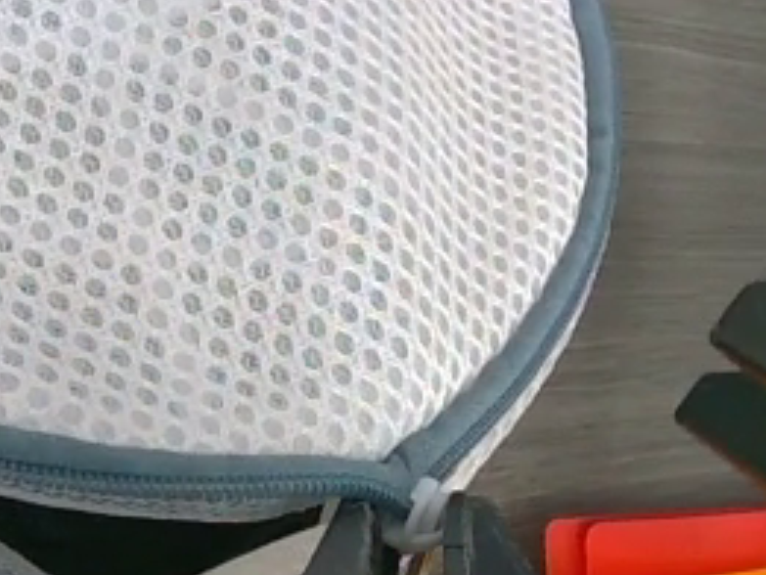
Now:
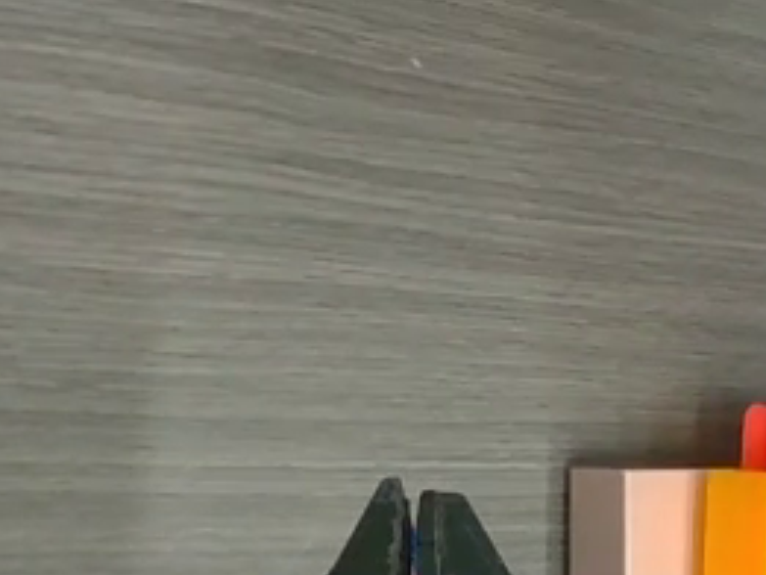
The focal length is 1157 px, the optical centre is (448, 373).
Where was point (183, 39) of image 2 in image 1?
out of view
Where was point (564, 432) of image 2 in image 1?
out of view
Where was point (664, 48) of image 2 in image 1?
hidden
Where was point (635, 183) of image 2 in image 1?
hidden
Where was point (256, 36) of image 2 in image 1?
out of view
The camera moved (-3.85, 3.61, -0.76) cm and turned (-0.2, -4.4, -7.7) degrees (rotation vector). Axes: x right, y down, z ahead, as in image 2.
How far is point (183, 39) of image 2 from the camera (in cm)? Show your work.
Match in image 1: out of view, so can't triangulate
Estimated depth ≈ 27.2 cm
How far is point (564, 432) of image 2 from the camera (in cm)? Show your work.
Match in image 1: out of view, so can't triangulate
Estimated depth ≈ 31.9 cm
